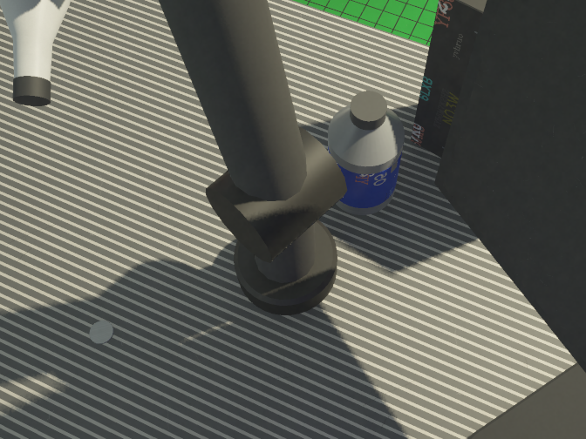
[request] Camera distance of the coin @ (x=101, y=332)?
[reply] About 62.7 cm
[request] Camera distance of the bottle @ (x=366, y=151)?
[reply] About 57.9 cm
[request] Camera distance of pixel (x=437, y=74)?
[reply] About 59.3 cm
[request] Camera distance of pixel (x=141, y=249)?
[reply] About 66.3 cm
[request] Camera distance of pixel (x=299, y=65)?
[reply] About 74.9 cm
[request] Camera distance of pixel (x=42, y=55)?
[reply] About 59.5 cm
[request] Is pixel (x=339, y=24) nearer the camera than pixel (x=385, y=318), or is it the reverse?
[reply] Pixel (x=385, y=318)
[request] How far are the bottle @ (x=366, y=151) and the coin @ (x=101, y=332) from each other?
[reply] About 28.5 cm
